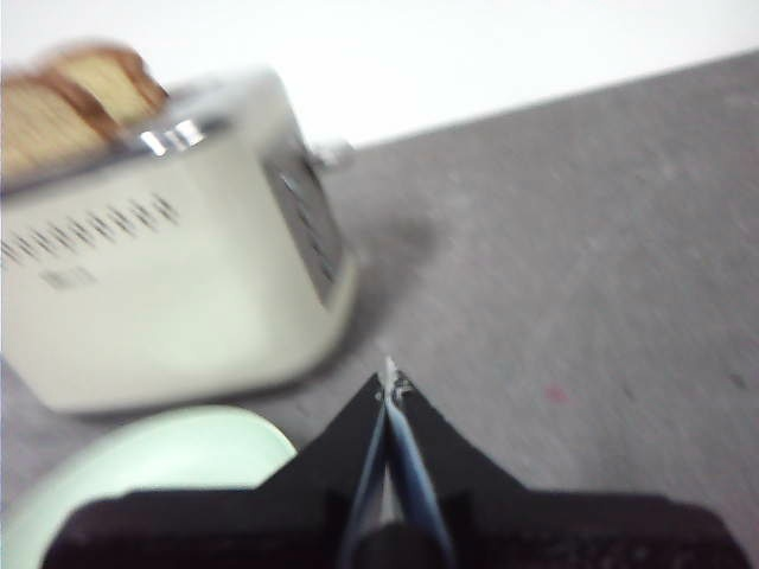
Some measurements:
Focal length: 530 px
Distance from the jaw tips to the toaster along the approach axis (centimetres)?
17.6 cm.
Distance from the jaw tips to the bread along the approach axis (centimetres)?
26.3 cm.
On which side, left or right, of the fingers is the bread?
Left.
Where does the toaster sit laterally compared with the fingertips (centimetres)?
13.4 cm left.
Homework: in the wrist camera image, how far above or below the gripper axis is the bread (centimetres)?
7.1 cm up.
